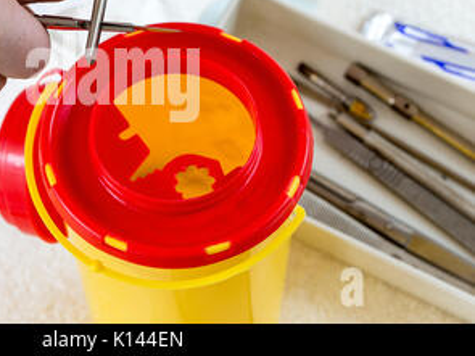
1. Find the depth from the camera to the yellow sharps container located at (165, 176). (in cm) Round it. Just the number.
47
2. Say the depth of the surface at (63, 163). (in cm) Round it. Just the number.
47
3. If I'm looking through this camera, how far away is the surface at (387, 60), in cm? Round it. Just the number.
62
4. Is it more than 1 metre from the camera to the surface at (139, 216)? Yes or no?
No.
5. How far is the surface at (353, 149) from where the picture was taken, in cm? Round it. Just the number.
61
